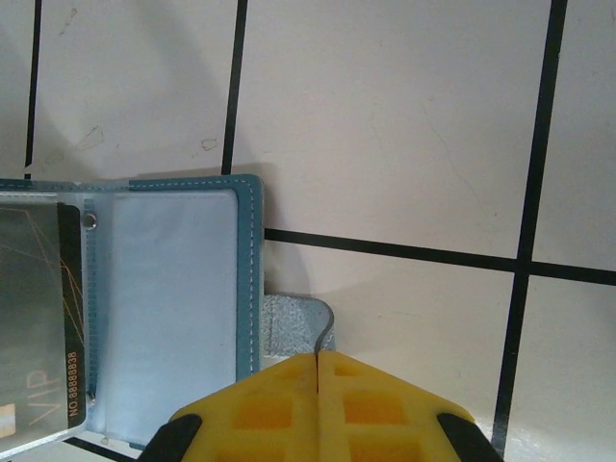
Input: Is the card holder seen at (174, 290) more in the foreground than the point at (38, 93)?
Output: Yes.
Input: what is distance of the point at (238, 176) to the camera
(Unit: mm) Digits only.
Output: 128
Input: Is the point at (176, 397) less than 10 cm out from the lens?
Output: No.
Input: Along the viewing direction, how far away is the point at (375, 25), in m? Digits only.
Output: 0.121
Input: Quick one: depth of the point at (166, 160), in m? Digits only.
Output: 0.146
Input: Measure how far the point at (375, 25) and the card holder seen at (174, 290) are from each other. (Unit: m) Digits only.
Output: 0.110
